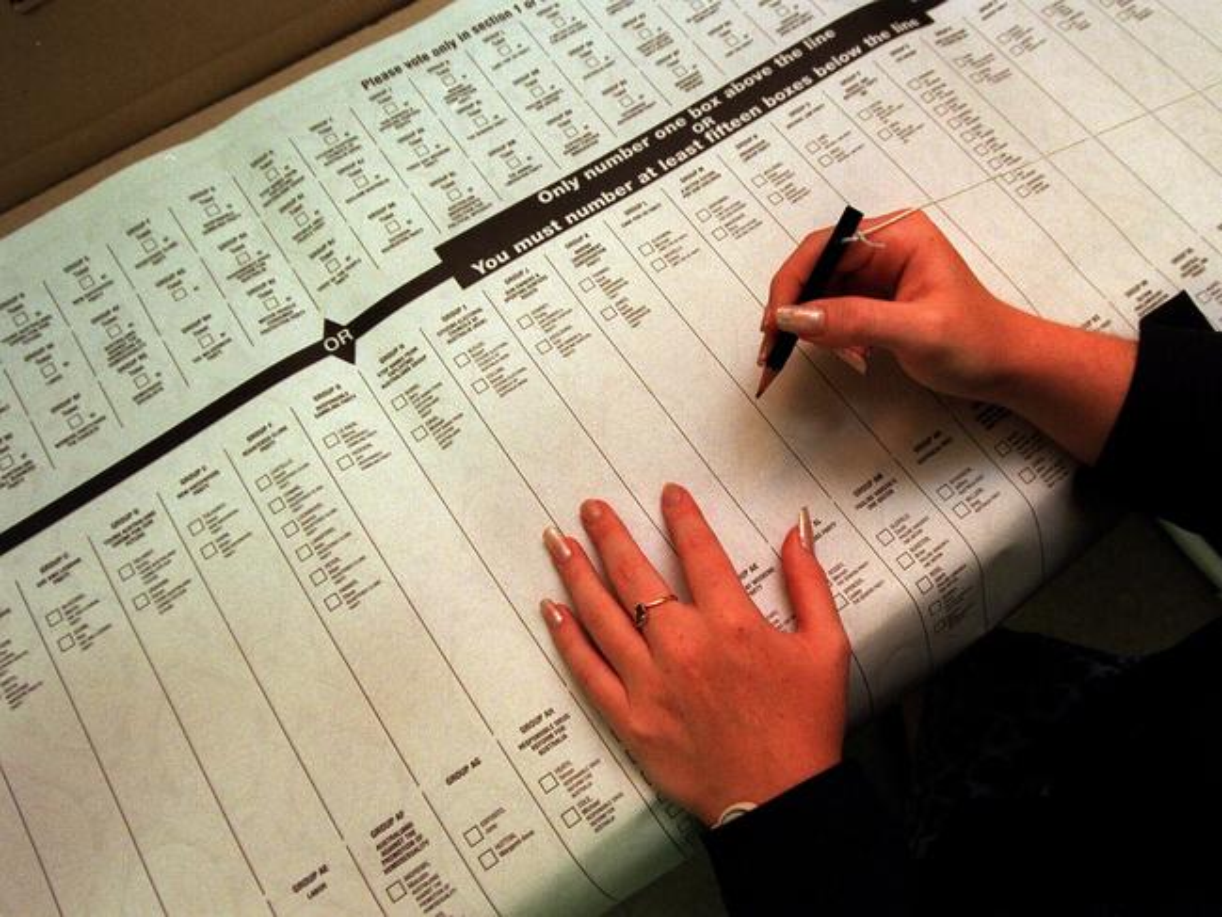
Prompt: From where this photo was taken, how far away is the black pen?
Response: 465mm

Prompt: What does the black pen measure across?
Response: 8mm

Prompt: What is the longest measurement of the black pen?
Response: 90mm

